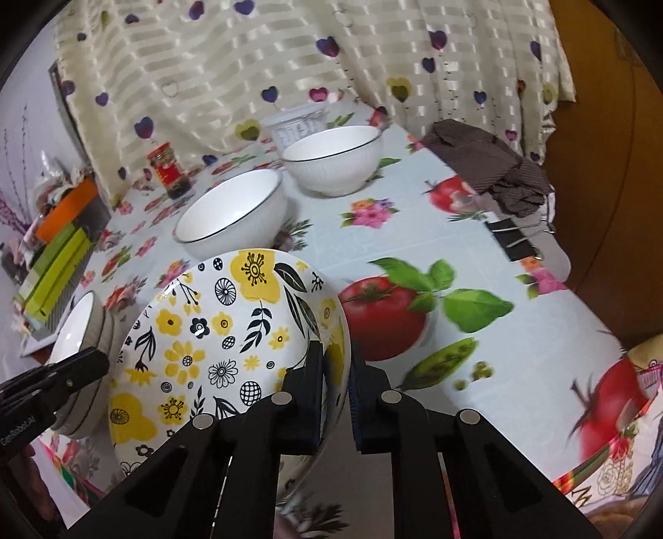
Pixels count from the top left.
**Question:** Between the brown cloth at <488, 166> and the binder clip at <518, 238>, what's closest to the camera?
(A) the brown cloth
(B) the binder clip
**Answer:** (B)

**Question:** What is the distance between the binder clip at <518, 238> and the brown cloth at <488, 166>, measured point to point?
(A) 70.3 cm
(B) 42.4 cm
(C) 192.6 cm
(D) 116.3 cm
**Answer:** (B)

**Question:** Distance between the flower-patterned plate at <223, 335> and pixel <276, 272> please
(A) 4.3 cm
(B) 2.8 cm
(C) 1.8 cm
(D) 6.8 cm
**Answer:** (D)

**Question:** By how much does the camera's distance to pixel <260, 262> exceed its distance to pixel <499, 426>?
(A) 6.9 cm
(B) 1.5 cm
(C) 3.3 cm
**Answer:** (A)

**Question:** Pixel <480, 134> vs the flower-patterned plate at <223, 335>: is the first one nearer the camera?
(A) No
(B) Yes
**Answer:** (A)

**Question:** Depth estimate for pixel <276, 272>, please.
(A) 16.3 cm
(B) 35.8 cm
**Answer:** (A)

